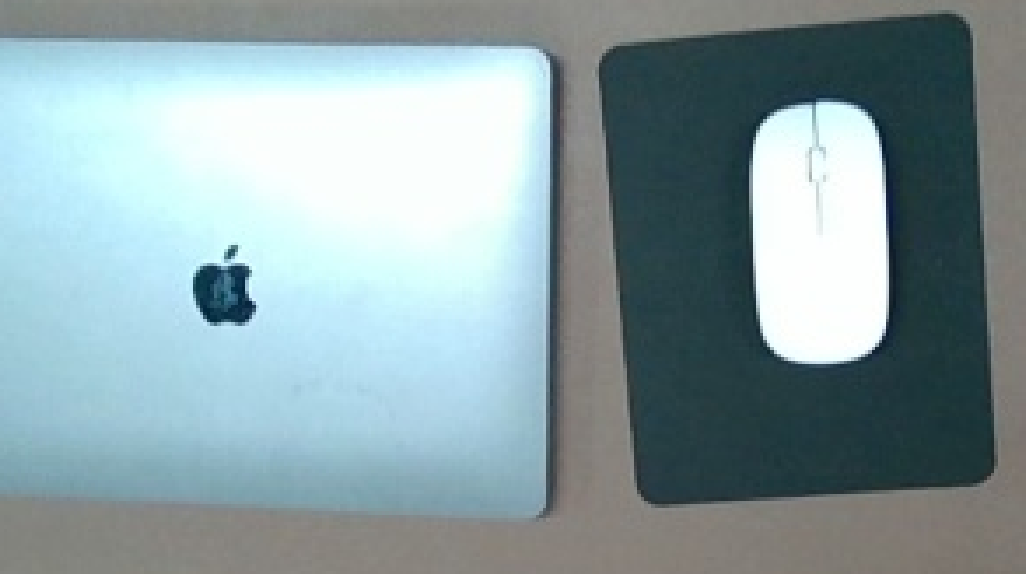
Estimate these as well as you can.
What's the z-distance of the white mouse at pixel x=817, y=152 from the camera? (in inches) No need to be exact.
23in.
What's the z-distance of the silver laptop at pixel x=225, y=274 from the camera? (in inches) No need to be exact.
24in.
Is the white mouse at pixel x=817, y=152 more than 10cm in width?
No.
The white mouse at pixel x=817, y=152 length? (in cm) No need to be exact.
11cm.
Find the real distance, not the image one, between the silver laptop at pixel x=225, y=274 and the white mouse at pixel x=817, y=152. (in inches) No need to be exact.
11in.
